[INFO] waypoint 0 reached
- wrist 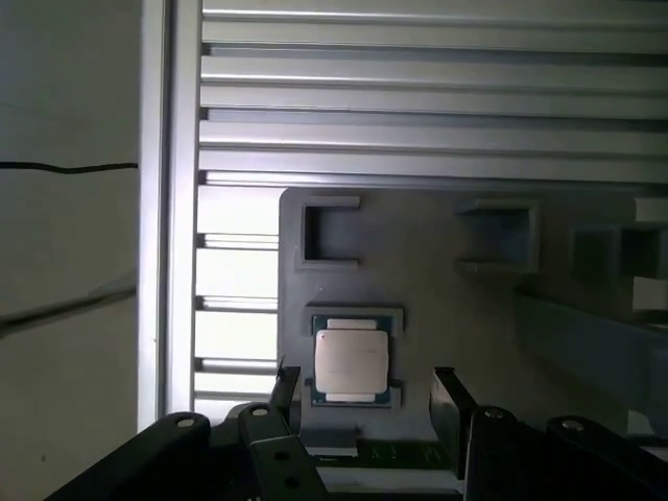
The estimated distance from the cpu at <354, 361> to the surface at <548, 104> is 19.7 cm.
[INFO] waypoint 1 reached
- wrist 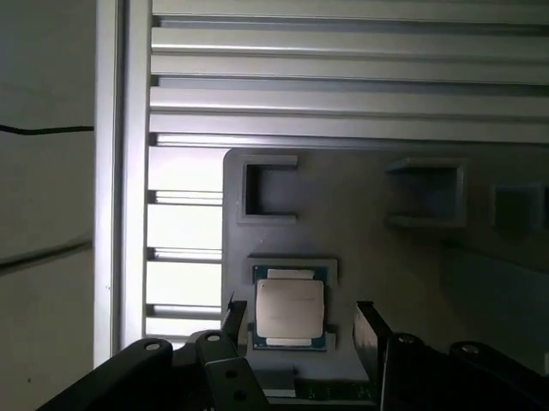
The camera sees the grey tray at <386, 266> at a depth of 22.5 cm.
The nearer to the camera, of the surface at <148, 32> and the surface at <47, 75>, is the surface at <148, 32>.
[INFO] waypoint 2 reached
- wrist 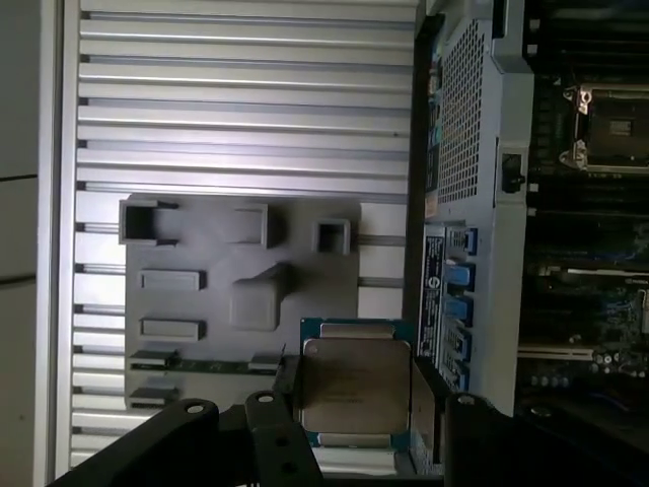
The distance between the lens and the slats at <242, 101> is 37.5 cm.
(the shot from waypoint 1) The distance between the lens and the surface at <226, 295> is 22.7 cm.
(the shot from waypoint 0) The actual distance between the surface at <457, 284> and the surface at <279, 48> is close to 18.3 cm.
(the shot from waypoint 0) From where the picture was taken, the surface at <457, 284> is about 25.2 cm away.
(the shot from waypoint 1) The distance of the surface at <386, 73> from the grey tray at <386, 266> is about 13.0 cm.
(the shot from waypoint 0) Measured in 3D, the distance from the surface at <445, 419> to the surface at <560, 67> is 23.2 cm.
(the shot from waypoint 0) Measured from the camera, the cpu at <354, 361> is 23.9 cm away.
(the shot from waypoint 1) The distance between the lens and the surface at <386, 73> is 22.7 cm.
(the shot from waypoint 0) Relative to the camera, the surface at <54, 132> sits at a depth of 110.2 cm.
